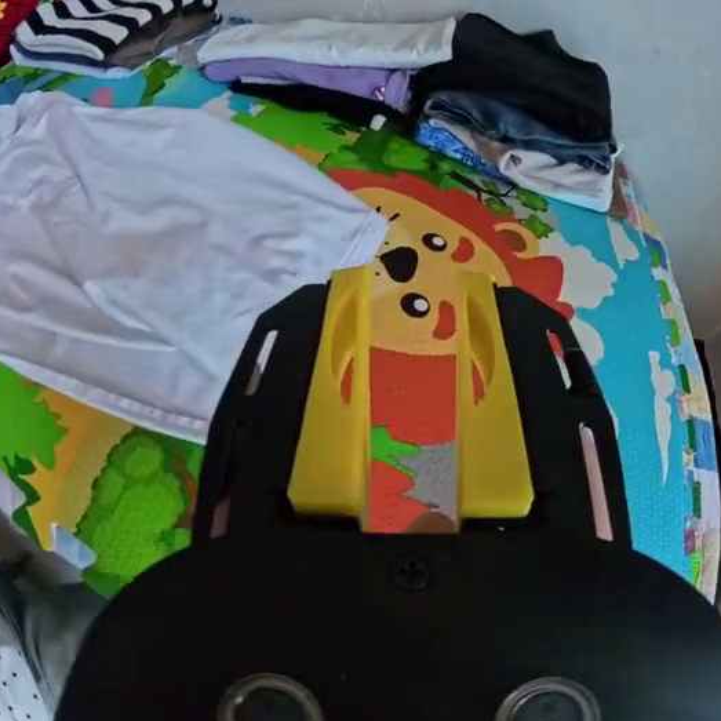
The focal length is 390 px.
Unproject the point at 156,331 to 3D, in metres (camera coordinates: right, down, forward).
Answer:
(-0.202, -0.021, 0.359)

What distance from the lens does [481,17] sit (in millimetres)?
575

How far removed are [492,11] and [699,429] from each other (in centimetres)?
90.7

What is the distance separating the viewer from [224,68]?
1.857 ft

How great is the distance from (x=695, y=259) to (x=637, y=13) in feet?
2.875

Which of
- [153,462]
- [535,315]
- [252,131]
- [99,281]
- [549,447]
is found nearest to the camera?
[549,447]

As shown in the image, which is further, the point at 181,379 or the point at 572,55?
the point at 572,55

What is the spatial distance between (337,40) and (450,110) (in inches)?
9.95

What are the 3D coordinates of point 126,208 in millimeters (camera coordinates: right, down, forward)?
(-300, -172, 417)

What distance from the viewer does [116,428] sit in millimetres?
312

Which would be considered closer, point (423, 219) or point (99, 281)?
point (99, 281)

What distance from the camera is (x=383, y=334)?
40.2 centimetres

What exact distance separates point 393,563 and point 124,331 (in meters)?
0.385

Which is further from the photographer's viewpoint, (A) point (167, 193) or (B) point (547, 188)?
(B) point (547, 188)

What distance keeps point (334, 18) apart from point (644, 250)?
0.883 m

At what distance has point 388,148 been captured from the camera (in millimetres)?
578

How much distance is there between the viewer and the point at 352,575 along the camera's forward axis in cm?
5.3

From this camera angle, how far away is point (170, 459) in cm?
31.1

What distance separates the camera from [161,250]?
0.404 m

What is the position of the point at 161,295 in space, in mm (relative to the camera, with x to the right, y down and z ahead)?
(-209, -59, 378)

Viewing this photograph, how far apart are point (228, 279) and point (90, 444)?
216 mm

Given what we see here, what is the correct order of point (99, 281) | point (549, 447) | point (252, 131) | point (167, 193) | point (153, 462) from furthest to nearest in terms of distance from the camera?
point (252, 131) > point (167, 193) > point (99, 281) > point (153, 462) > point (549, 447)

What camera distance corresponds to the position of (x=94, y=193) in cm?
41.8
